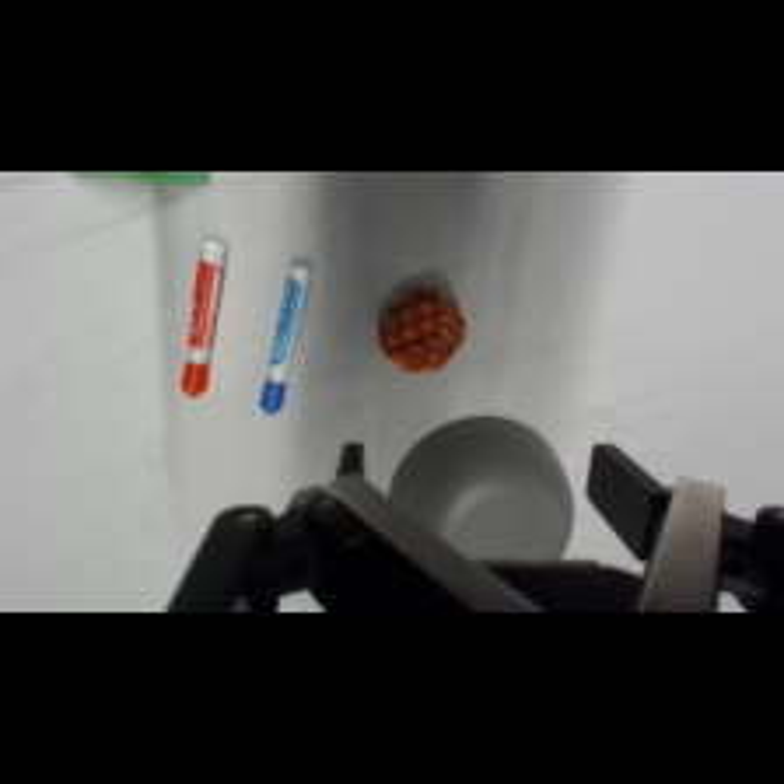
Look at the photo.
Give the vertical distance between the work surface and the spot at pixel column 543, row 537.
It's 4.9 cm up.
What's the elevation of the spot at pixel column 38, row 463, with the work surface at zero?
It's 0.0 cm up.
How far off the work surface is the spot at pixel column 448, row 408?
Its height is 0.0 cm.
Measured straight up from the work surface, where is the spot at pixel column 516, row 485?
It's 4.3 cm up.
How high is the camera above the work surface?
The camera is at 35.4 cm.
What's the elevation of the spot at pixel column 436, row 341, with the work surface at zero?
It's 4.6 cm up.
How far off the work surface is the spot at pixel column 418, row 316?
It's 4.5 cm up.
